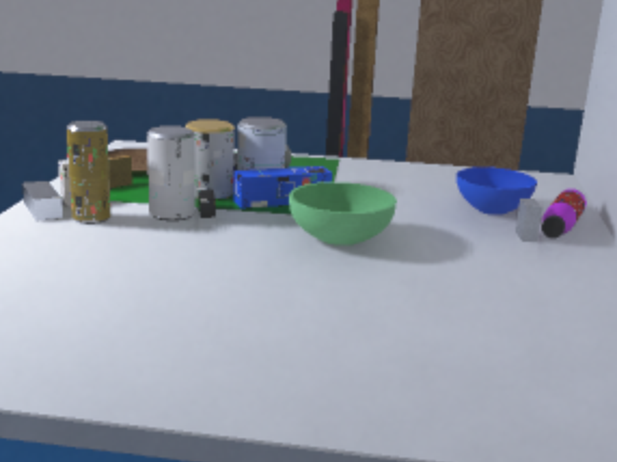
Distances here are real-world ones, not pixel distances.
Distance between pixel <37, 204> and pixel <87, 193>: 7.5 cm
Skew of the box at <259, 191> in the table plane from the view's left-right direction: 21 degrees
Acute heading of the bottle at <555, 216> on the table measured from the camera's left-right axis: 64 degrees
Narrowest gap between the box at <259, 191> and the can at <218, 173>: 1.1 cm
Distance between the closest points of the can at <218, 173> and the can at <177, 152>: 4.0 cm
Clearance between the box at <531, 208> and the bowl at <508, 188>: 3.9 cm
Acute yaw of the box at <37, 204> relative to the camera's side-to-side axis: 62 degrees
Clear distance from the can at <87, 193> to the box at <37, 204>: 1.4 cm
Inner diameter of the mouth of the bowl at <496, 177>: 11.6 cm
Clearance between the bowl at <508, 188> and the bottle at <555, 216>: 3.1 cm
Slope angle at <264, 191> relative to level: 90 degrees
